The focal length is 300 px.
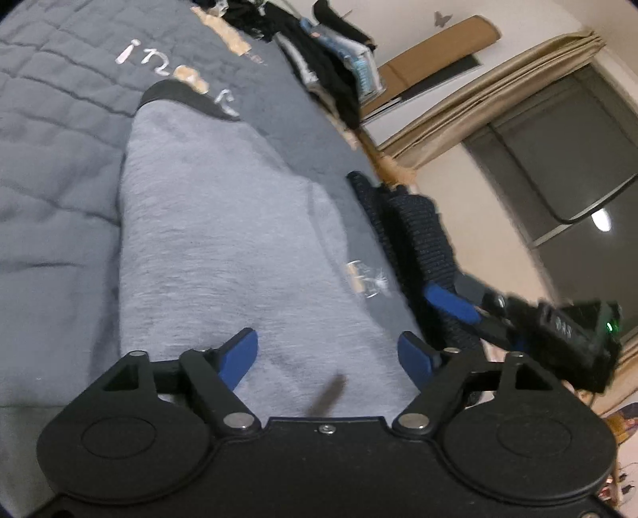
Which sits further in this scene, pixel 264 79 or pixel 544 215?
pixel 544 215

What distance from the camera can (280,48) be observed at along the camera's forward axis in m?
0.943

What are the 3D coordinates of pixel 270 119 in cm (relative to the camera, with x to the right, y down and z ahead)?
(-9.4, -24.1, 45.6)

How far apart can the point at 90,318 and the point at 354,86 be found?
3.416ft

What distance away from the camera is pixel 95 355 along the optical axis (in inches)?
4.03

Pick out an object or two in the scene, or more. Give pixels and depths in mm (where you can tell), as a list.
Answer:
- dark knitted garment (415,231): 539 mm
- grey-blue bedspread (52,159)
- curtained window (558,159)
- light grey garment (223,239)

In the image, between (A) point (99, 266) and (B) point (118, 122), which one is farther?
(B) point (118, 122)

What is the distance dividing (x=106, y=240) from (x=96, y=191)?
38 millimetres

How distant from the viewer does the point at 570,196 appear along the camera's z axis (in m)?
1.279

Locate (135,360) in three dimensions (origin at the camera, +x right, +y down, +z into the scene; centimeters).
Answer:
(-6.5, 3.3, 8.3)

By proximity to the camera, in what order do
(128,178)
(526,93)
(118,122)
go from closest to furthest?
(128,178), (118,122), (526,93)

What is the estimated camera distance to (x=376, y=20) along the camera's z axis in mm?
1498

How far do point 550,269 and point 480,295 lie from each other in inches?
62.99

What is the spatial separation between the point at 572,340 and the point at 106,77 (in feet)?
1.422

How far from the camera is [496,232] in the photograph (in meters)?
1.456

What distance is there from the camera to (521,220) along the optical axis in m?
1.430

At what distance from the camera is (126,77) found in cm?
19.8

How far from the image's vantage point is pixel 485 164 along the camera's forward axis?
1.559 meters
